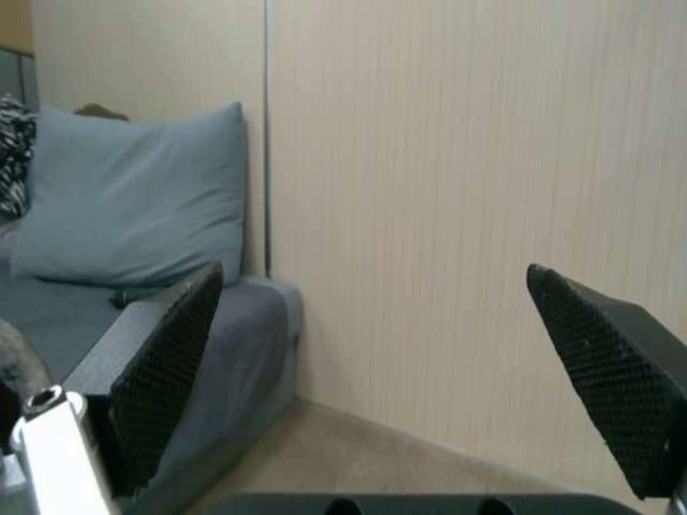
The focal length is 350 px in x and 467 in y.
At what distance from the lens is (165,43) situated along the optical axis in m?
1.113

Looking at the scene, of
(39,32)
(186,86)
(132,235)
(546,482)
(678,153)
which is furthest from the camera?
(39,32)

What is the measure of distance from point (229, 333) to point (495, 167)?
628 mm

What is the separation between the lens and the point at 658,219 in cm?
63.1

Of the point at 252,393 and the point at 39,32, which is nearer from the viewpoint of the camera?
the point at 252,393

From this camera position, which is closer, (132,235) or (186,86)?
(132,235)

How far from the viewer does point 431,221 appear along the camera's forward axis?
32.18 inches

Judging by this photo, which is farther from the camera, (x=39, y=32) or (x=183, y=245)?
(x=39, y=32)

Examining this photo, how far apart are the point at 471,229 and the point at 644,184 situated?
0.309m

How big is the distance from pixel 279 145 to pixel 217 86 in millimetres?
257

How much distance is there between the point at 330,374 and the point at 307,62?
645mm

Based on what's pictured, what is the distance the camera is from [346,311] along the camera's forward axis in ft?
3.129

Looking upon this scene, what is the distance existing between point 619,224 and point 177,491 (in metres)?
0.915

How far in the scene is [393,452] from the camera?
869 mm

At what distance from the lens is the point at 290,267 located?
102.0 centimetres

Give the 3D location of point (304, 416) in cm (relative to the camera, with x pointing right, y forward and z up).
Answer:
(-10.7, 99.2, -34.1)

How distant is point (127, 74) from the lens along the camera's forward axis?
3.970ft

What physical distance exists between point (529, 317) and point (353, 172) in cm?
47.9

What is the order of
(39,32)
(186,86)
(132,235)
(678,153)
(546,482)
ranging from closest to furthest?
(678,153) < (546,482) < (132,235) < (186,86) < (39,32)

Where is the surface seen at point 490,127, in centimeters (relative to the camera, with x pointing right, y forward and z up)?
(31.5, 73.6, 20.6)

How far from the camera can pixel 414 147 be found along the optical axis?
2.666 feet

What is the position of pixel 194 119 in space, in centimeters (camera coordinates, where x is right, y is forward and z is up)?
(-43.1, 101.6, 30.3)

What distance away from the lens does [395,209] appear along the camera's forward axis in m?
0.854
